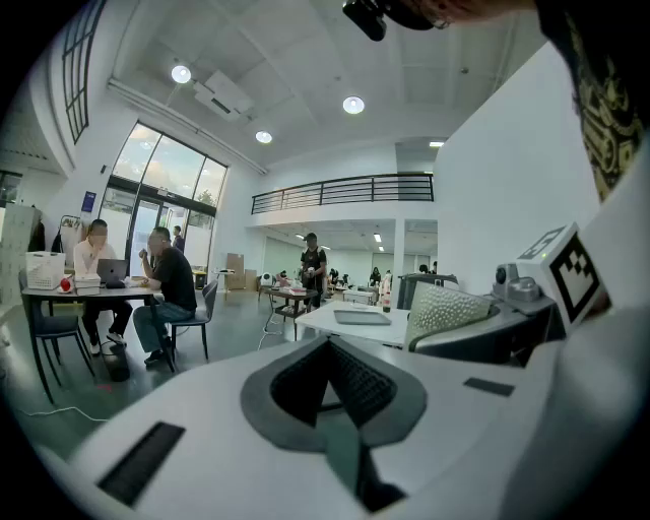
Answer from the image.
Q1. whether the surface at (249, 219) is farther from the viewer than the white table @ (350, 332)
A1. Yes

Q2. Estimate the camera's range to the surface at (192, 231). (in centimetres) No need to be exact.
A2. 391 cm

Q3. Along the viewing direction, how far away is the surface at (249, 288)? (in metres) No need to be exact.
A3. 5.58 m

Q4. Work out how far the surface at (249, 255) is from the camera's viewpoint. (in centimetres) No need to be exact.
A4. 570 cm

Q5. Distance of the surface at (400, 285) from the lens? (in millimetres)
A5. 2740 mm

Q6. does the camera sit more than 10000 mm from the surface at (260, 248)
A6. No

